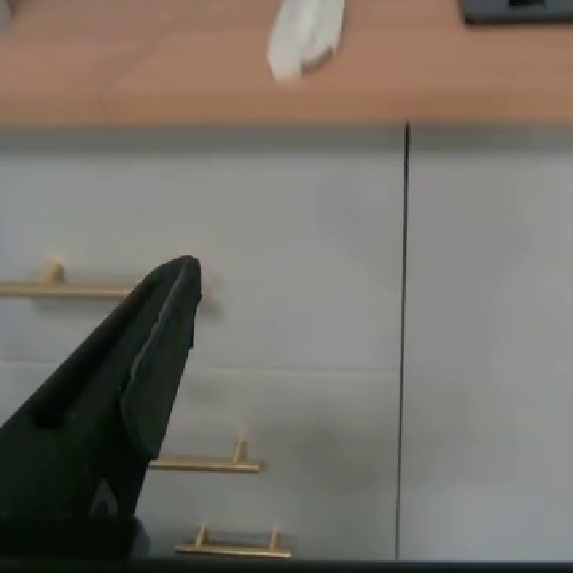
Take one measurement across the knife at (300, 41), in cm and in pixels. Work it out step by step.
True size ~ 3.9 cm
Opposite edges: (268, 41), (339, 41)
Size in pixels = 339 - 268 = 71 px
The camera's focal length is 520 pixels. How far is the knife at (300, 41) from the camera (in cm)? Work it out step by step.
Distance = focal length * true size / size in pixels = 520 * 3.9 / 71 = 28.6 cm
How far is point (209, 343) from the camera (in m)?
0.475
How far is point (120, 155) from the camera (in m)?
0.333
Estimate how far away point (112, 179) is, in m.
0.347
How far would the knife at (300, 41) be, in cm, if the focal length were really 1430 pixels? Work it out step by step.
Distance = focal length * true size / size in pixels = 1430 * 3.9 / 71 = 78.5 cm
